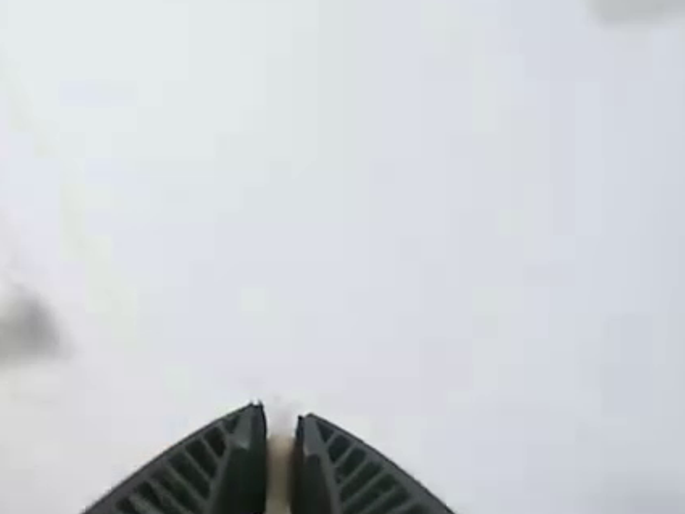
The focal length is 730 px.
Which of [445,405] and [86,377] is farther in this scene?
[86,377]

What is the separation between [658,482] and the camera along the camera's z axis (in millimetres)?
503

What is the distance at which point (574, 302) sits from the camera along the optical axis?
471 millimetres

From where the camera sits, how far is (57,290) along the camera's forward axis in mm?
648

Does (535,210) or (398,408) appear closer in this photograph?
(535,210)

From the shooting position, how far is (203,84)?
0.501 m

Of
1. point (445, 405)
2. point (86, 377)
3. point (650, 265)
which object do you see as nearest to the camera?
point (650, 265)

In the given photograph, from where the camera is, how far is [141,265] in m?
0.597

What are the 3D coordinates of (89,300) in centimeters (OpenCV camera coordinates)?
(-22.4, 3.8, 63.7)

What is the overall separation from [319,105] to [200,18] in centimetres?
9.6

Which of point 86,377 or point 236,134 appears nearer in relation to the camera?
point 236,134

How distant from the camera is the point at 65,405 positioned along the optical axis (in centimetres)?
71.9

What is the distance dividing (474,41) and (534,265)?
144mm

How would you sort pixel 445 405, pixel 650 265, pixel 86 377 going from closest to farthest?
1. pixel 650 265
2. pixel 445 405
3. pixel 86 377

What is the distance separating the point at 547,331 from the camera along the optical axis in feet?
1.601

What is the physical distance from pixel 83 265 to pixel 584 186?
411 mm

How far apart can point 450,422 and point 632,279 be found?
17.7 cm

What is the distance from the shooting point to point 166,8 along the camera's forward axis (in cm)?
48.4

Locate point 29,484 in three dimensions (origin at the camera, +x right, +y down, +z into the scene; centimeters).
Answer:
(-35.3, 25.6, 80.6)

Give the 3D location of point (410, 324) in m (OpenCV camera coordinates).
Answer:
(0.049, 0.049, 0.528)

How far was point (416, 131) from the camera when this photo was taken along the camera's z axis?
1.518ft

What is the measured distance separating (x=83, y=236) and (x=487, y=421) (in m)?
0.359

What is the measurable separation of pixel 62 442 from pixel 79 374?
11.0cm
